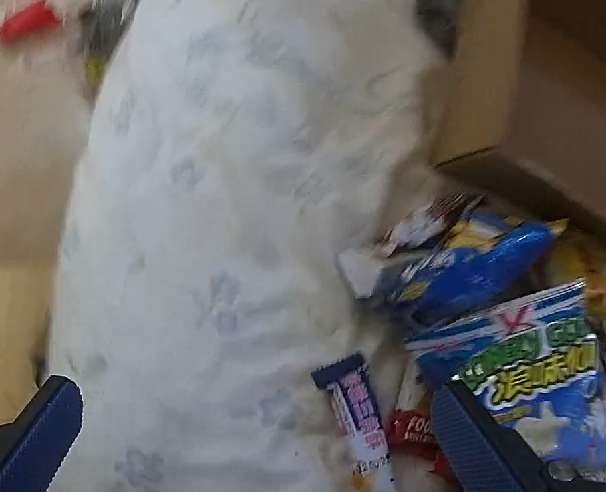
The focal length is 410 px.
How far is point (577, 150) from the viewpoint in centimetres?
28.0

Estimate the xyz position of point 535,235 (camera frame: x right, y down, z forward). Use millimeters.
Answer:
(120, -6, 188)

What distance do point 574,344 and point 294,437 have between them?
0.150 m

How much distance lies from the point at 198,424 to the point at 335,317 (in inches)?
3.63

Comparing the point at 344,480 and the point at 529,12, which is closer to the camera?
the point at 344,480

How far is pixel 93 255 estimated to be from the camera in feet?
0.698

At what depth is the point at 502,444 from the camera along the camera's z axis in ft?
0.252

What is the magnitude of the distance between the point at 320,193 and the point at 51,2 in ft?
3.076

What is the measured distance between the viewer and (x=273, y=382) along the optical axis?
0.203 metres

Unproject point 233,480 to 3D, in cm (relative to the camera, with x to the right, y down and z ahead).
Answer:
(-3.2, 11.7, 17.9)

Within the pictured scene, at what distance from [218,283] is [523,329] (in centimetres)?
16.1

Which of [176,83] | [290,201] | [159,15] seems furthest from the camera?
[159,15]

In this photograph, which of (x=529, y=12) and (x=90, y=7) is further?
(x=90, y=7)

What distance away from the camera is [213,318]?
209 millimetres

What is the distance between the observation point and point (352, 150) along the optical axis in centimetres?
26.1

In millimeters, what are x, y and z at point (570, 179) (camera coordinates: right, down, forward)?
(218, -55, 279)

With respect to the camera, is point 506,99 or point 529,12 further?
point 529,12

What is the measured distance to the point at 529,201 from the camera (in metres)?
0.231

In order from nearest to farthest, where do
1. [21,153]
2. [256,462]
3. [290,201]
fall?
[256,462] < [290,201] < [21,153]

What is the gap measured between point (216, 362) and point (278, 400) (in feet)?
0.124

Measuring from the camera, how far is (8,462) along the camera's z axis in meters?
0.058

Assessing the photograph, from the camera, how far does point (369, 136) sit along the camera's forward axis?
0.881 feet

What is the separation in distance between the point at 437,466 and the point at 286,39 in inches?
11.92
